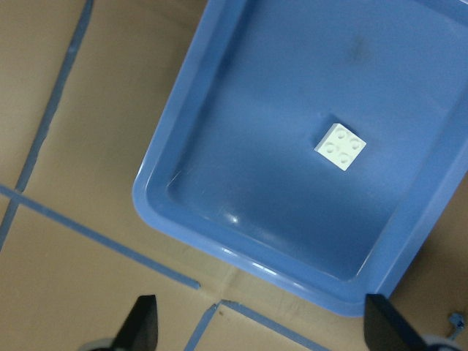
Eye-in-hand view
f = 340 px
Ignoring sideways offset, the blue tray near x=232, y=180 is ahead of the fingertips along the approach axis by 0.189 m.
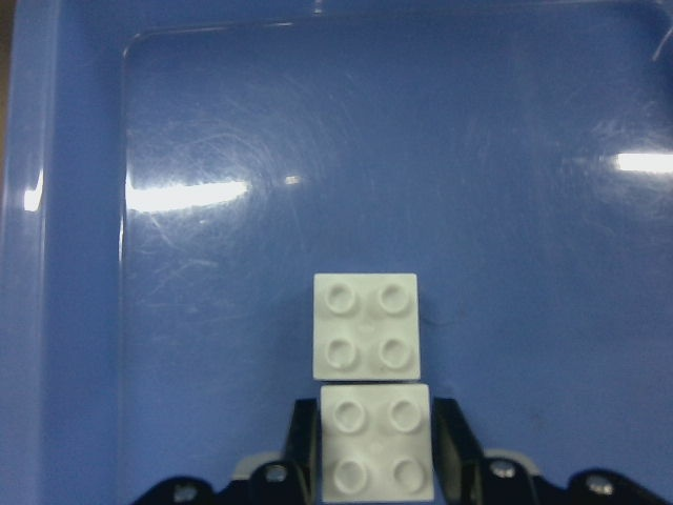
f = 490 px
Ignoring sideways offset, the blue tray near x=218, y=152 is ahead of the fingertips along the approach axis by 0.029 m.
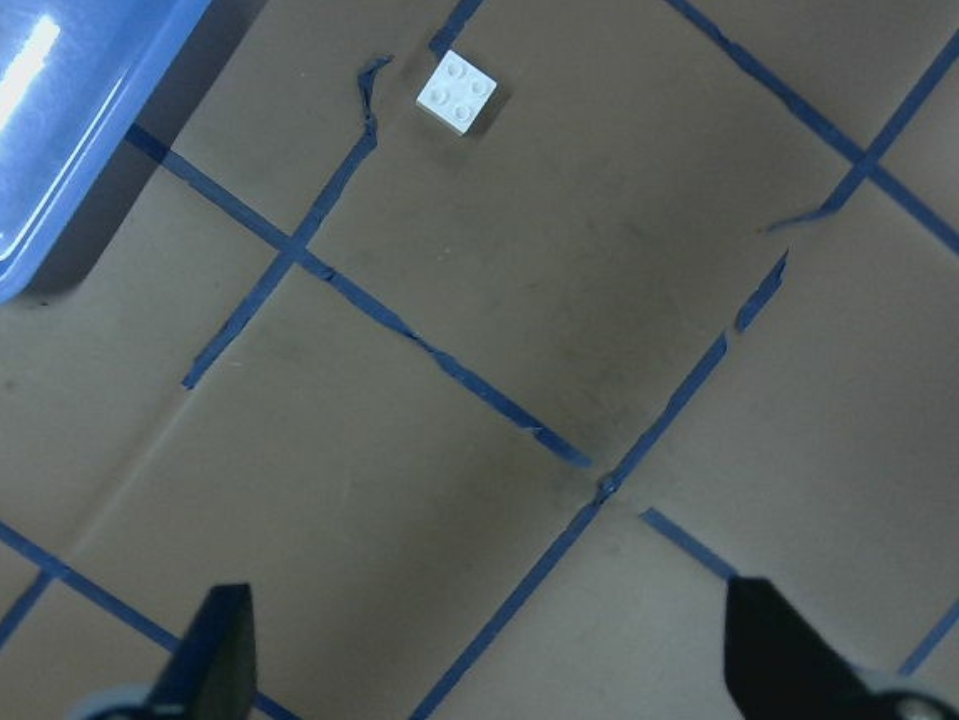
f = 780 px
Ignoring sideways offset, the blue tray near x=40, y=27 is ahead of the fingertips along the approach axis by 0.279 m.
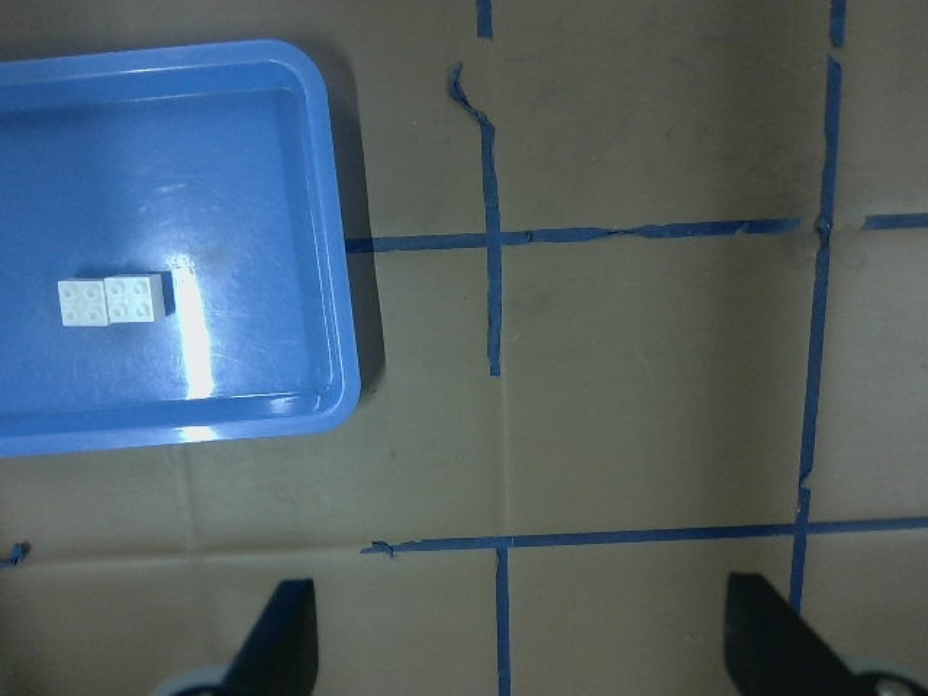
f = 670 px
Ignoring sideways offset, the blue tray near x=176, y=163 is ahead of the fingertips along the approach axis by 0.324 m.
